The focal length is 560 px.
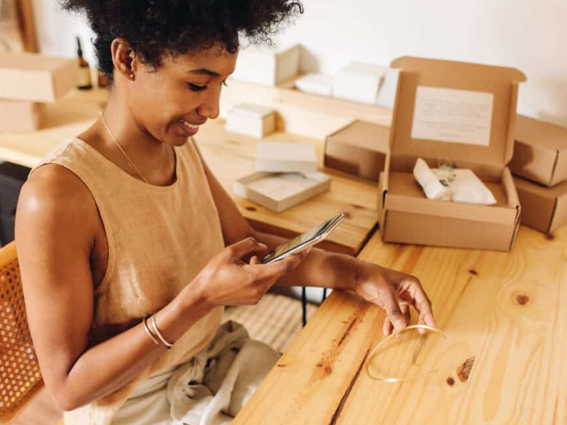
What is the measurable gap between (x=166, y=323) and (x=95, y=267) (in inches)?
6.0

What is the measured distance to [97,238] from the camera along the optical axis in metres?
0.87

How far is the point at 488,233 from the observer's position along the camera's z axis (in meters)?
1.22

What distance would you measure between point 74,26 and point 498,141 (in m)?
1.82

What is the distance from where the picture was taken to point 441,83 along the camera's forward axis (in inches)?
53.9

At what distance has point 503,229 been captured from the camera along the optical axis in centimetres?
120

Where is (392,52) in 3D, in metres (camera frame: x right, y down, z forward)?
(0.36, -0.52, 1.82)

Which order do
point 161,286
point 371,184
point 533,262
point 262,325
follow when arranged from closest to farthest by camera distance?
point 161,286
point 533,262
point 371,184
point 262,325

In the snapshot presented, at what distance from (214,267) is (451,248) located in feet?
2.03

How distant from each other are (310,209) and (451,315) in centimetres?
50

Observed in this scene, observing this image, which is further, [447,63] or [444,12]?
[444,12]

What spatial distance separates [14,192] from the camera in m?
1.95

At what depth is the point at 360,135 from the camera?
1.61 meters

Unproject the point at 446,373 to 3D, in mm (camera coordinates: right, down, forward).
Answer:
(253, 251, 869)

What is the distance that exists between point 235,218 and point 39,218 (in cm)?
49

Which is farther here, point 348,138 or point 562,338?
point 348,138

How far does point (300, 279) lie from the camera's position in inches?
44.3

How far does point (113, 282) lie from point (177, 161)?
10.8 inches

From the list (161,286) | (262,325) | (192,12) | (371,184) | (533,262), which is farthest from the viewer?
(262,325)

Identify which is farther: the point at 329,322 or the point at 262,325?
the point at 262,325

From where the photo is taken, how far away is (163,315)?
858 mm

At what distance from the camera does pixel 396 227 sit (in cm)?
123

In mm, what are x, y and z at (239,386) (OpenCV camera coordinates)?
(-87, 344, 1096)
